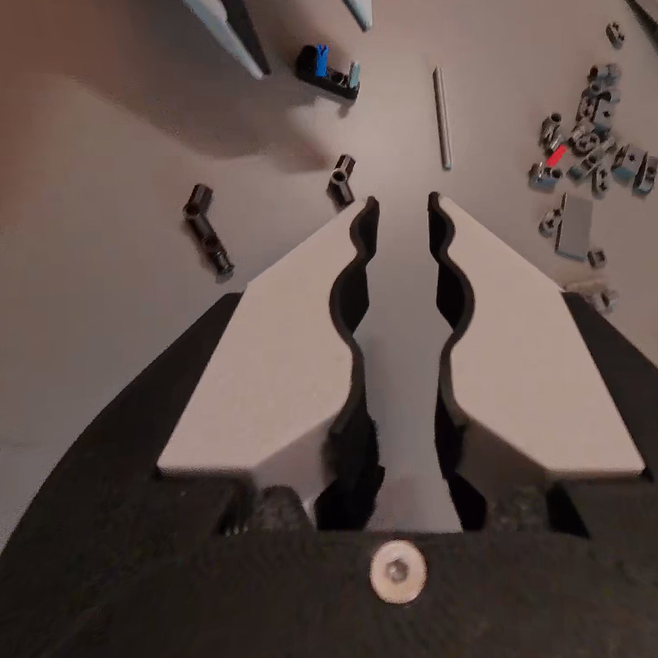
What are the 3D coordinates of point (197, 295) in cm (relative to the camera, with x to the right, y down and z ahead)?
(-5.1, -1.6, 20.1)

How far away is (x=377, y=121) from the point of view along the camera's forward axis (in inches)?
8.50

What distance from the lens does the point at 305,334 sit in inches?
3.42

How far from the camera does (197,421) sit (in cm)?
7.6

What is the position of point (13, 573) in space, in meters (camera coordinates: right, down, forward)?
(-0.034, 0.025, 0.064)

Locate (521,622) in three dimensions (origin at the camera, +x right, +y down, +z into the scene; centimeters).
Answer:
(1.9, 2.8, 4.9)

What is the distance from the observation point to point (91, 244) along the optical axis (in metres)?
0.201

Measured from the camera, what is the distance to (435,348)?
20.6 cm

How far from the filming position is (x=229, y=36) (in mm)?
166

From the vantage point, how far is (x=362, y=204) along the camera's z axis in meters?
0.122

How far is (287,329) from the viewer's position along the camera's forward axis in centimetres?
8.8

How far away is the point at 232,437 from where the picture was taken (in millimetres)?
74
